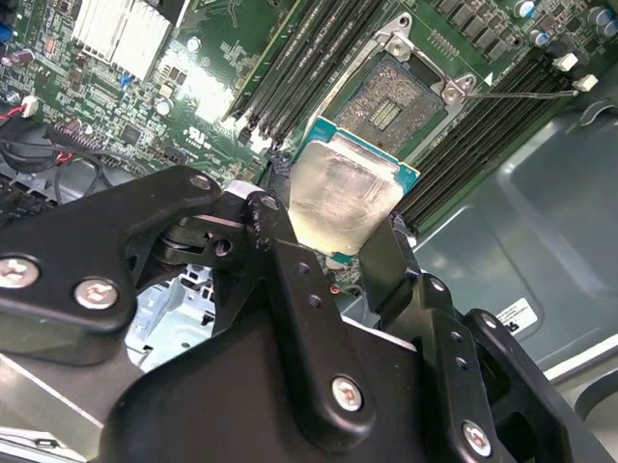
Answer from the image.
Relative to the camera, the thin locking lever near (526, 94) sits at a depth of 236 mm.
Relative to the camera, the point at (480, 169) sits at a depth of 269 mm.
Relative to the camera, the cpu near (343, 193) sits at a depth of 144 mm.
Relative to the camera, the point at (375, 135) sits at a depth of 257 mm.
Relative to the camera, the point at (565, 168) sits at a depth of 229 mm.
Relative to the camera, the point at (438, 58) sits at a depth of 230 mm.
